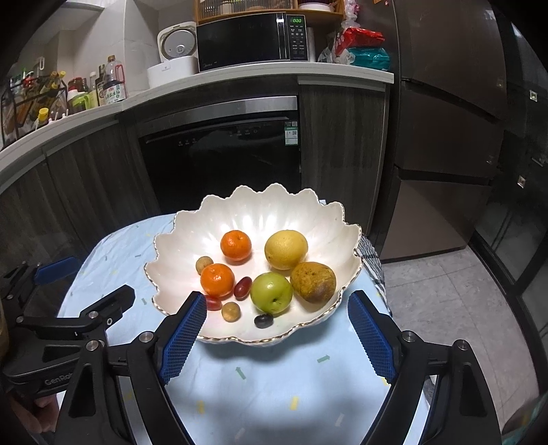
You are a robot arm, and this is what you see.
(1) If a scanner read this picture from top to bottom, which of the dark dishwasher or the small tan round fruit at (230, 312) would get scanned last?
A: the dark dishwasher
B: the small tan round fruit
Solution: B: the small tan round fruit
(2) Which is horizontally closer to the image's left edge, the dark dishwasher or the brown pear?
A: the brown pear
B: the dark dishwasher
Solution: B: the dark dishwasher
(3) Towing the dark dishwasher and the brown pear away from the lens together, is the brown pear the trailing one?
A: no
B: yes
Solution: B: yes
